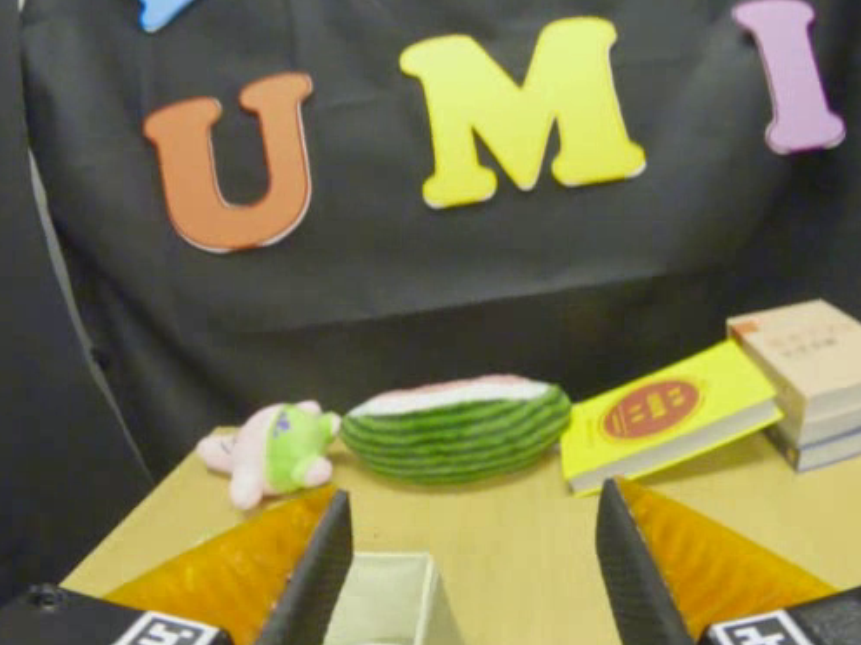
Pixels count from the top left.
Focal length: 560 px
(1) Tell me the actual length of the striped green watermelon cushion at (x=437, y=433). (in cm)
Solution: about 27.7 cm
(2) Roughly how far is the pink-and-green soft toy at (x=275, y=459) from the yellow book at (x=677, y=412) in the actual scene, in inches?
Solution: about 19.7 in
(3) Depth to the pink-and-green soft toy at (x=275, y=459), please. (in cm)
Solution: about 63.4 cm
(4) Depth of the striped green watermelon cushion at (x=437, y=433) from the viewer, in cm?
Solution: about 62.9 cm
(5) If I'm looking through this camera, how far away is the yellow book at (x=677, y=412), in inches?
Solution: about 24.9 in
